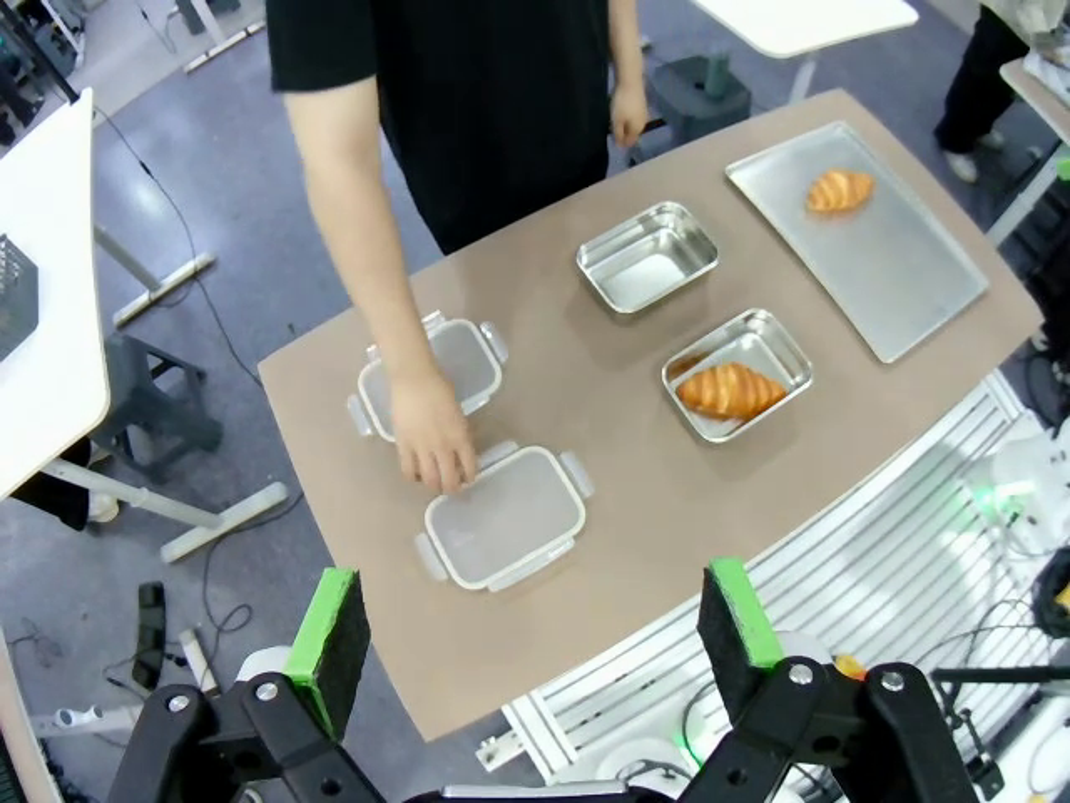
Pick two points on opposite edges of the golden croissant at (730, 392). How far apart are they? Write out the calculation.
Actual size ~ 7.2 cm
Endpoints: (729, 419), (733, 364)
Size in the image = sqrt((733 - 729)**2 + (419 - 364)**2) = 55 px
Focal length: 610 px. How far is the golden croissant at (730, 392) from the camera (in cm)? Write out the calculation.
Distance from the camera = focal length * actual size / size in the image = 610 * 7.2 / 55 = 79.9 cm
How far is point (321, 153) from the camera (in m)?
0.59
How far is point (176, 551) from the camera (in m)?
1.67
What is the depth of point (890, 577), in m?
0.82
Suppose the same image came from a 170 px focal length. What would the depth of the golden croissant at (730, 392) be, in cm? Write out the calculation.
Distance from the camera = focal length * actual size / size in the image = 170 * 7.2 / 55 = 22.3 cm
